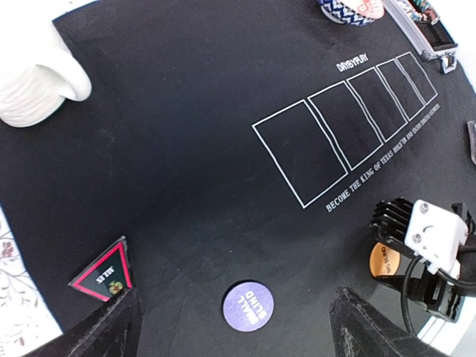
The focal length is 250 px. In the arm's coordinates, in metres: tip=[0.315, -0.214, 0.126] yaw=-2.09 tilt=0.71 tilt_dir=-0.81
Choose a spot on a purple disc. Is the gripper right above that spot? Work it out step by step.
Purple disc: at (248, 304)
Spot straight below the gripper: (203, 266)
Gap right in the picture ≈ 0.040 m
Gap up in the picture ≈ -0.036 m
Picture right, in the arm's axes = (cos(yaw), sin(yaw)) = (cos(-2.09), sin(-2.09)) = (-0.496, -0.868)
Picture up, in the arm's axes = (-sin(yaw), cos(yaw)) = (0.868, -0.496)
Move = gap right × picture right + gap up × picture up = 0.040 × (-0.496, -0.868) + (-0.036) × (0.868, -0.496) = (-0.051, -0.017) m
New position = tip + move = (0.315, -0.214) + (-0.051, -0.017) = (0.264, -0.231) m
Length of the move = √((-0.051)² + (-0.017)²) = 0.054 m
Lined up (within 0.02 m)? 0.054 ≥ 0.02, so no
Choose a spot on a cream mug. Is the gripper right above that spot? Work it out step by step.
Cream mug: at (42, 74)
Spot straight below the gripper: (203, 266)
Gap right in the picture ≈ -0.145 m
Gap up in the picture ≈ 0.144 m
Picture right, in the arm's axes = (cos(yaw), sin(yaw)) = (cos(-2.09), sin(-2.09)) = (-0.496, -0.868)
Picture up, in the arm's axes = (-sin(yaw), cos(yaw)) = (0.868, -0.496)
Move = gap right × picture right + gap up × picture up = -0.145 × (-0.496, -0.868) + 0.144 × (0.868, -0.496) = (0.197, 0.054) m
New position = tip + move = (0.315, -0.214) + (0.197, 0.054) = (0.512, -0.160) m
Length of the move = √(0.197² + 0.054²) = 0.204 m
Lined up (within 0.02 m)? 0.204 ≥ 0.02, so no
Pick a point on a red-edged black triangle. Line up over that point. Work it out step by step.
Red-edged black triangle: at (106, 275)
Spot straight below the gripper: (203, 266)
Gap right in the picture ≈ -0.082 m
Gap up in the picture ≈ -0.009 m
Picture right, in the arm's axes = (cos(yaw), sin(yaw)) = (cos(-2.09), sin(-2.09)) = (-0.496, -0.868)
Picture up, in the arm's axes = (-sin(yaw), cos(yaw)) = (0.868, -0.496)
Move = gap right × picture right + gap up × picture up = -0.082 × (-0.496, -0.868) + (-0.009) × (0.868, -0.496) = (0.033, 0.076) m
New position = tip + move = (0.315, -0.214) + (0.033, 0.076) = (0.348, -0.138) m
Length of the move = √(0.033² + 0.076²) = 0.083 m
Lined up before moving (within 0.02 m)? 0.083 ≥ 0.02, so no
